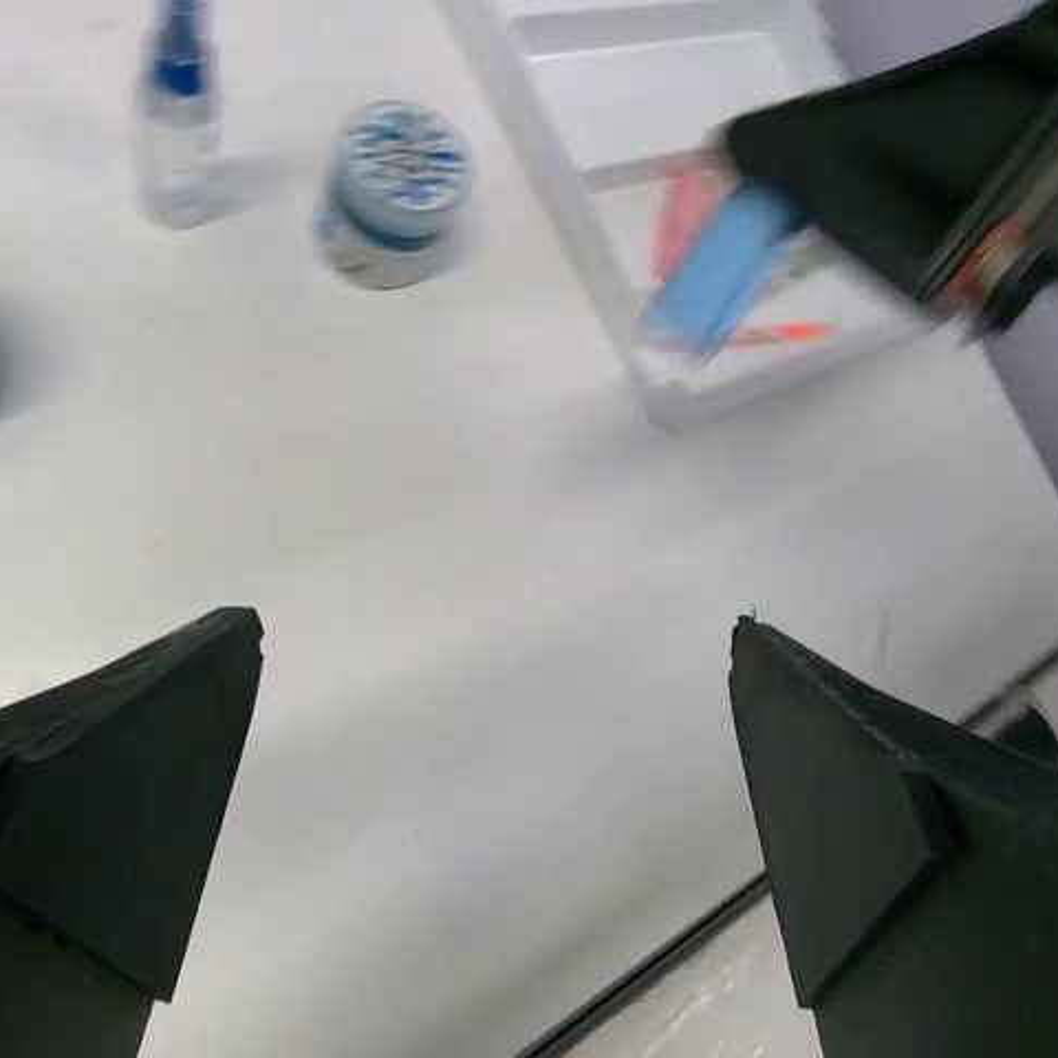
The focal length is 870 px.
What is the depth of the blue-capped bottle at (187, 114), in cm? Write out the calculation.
Real span ~ 3.2 cm
Endpoints: (139, 114), (219, 114)
Span in pixels = 219 - 139 = 80 px
Distance = focal length * real span / span in pixels = 870 * 3.2 / 80 = 34.8 cm
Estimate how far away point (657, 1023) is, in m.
0.41
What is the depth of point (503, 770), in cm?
42.4
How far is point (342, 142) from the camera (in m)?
0.41
